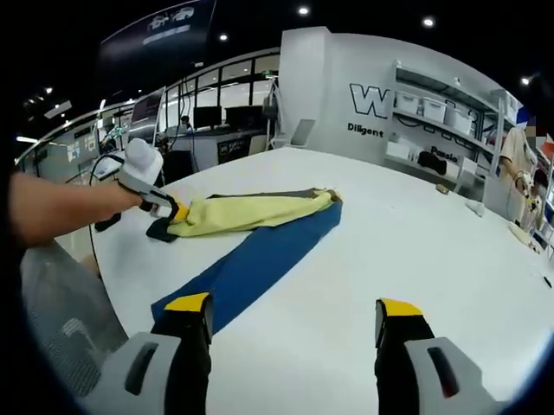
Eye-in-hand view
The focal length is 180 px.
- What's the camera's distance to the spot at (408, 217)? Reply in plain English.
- In this image, the depth of the spot at (408, 217) is roughly 438 millimetres.
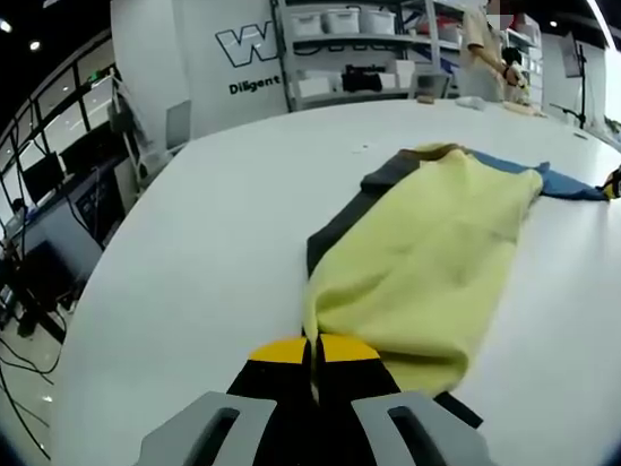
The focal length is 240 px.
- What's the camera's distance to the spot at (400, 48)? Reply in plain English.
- In this image, the depth of the spot at (400, 48) is roughly 2123 millimetres.
